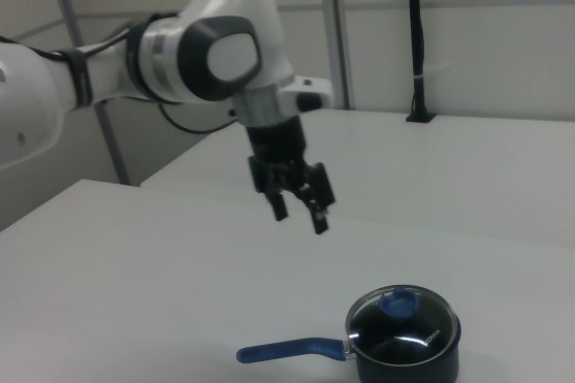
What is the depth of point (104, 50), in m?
0.727
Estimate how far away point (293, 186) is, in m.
0.847
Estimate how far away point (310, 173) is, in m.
0.812
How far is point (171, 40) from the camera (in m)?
0.684
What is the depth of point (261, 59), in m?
0.753
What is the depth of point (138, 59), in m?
0.723
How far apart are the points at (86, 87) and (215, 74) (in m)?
0.148
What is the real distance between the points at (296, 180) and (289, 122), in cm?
7.7
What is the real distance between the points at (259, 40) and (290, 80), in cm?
6.7
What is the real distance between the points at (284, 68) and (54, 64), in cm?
26.4
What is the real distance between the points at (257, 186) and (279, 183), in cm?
5.9
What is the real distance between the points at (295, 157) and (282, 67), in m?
0.117
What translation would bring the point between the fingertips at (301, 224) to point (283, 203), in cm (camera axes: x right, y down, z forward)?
-2.9, -3.2, 2.4
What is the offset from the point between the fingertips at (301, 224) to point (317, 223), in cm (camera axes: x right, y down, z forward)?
2.4, 0.0, -4.7
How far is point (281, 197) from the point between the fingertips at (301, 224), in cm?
5.5
